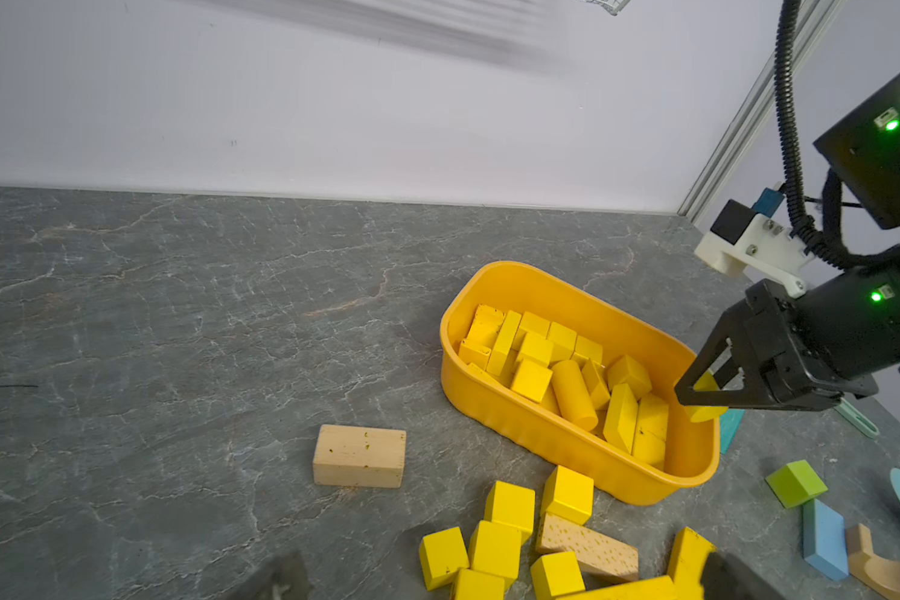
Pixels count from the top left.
> Suppose the light blue block seen at (823,524) is pushed on its right side, camera view. Does it slide toward the plain tan wooden block seen at (357,454)?
Yes.
> Does dragging the green wooden cube seen at (795,484) rightward take it away from the middle of the image?
Yes.
> To widen the gap between the light blue block seen at (823,524) and the plain tan wooden block seen at (357,454) by moving only the plain tan wooden block seen at (357,454), should it be shoved right or left in the image?
Left.
